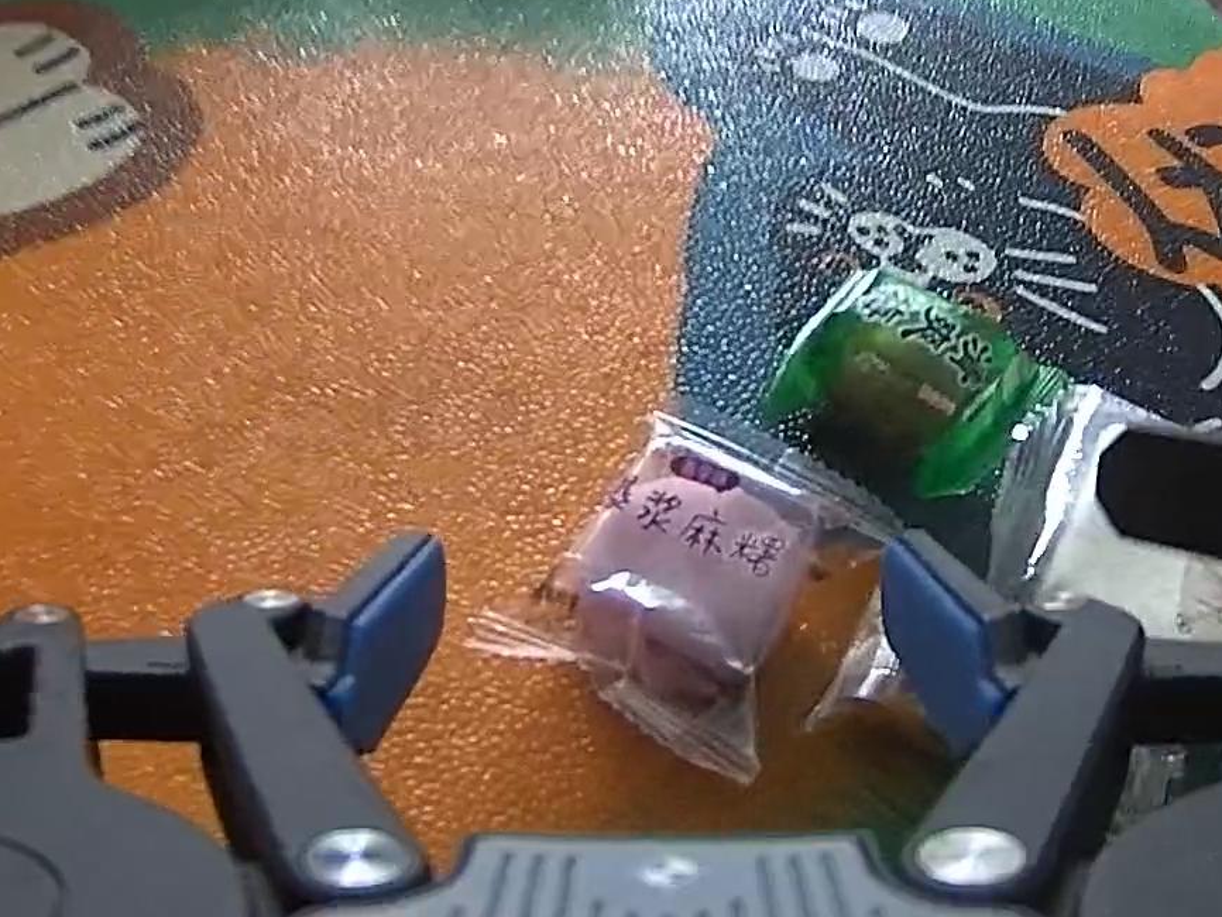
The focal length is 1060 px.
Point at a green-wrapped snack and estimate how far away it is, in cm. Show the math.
Location: (906, 370)
Edges: (806, 327), (1009, 438)
Size in pixels = √((1009 − 806)² + (438 − 327)²) = 231 px
Real size ≈ 4.5 cm
Distance from the camera = focal length × real size / size in pixels = 1060 × 4.5 / 231 = 20.6 cm
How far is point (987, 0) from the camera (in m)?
0.352
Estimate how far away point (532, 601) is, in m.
0.180
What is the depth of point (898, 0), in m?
0.342
